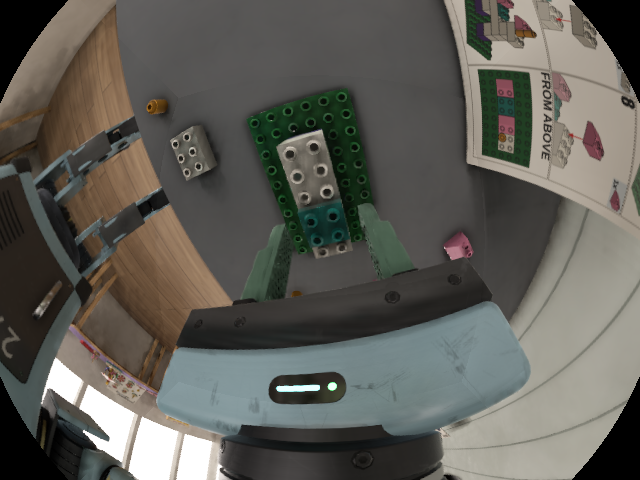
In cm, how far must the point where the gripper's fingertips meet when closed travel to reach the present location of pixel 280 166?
8.1

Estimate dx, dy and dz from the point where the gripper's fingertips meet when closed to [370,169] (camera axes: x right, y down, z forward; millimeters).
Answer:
(47, -60, 44)

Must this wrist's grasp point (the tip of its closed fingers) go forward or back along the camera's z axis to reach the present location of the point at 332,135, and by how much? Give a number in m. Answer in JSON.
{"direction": "forward", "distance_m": 0.020}

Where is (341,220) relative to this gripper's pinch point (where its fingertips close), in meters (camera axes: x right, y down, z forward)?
(0.012, -0.004, -0.003)

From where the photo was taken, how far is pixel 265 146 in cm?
17.8

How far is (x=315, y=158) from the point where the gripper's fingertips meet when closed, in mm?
49

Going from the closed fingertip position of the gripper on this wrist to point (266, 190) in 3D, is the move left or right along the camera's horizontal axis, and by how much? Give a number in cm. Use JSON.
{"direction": "left", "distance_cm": 5.9}

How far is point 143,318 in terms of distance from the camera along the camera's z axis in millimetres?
1731

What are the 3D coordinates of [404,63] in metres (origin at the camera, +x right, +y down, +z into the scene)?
(0.079, -0.165, 0.135)

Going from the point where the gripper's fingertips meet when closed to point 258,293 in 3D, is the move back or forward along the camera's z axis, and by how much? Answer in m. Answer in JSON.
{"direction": "back", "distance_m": 0.059}

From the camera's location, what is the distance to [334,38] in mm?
125

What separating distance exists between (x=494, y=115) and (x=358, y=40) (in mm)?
145

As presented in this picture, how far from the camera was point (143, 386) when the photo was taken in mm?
1262

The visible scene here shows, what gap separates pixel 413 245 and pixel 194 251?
130.8cm

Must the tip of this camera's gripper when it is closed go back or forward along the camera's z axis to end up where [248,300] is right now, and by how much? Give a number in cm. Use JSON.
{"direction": "back", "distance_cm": 6.6}

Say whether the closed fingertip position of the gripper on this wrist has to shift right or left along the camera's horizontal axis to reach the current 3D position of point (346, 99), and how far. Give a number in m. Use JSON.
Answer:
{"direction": "right", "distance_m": 0.020}

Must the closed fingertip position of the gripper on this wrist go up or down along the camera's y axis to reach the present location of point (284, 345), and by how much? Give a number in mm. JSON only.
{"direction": "down", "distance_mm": 40}

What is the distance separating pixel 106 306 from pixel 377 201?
116.05 inches

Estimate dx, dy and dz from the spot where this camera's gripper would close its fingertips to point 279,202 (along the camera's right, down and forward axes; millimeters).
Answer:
(-44, -27, 53)

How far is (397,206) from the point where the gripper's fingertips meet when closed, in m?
0.109
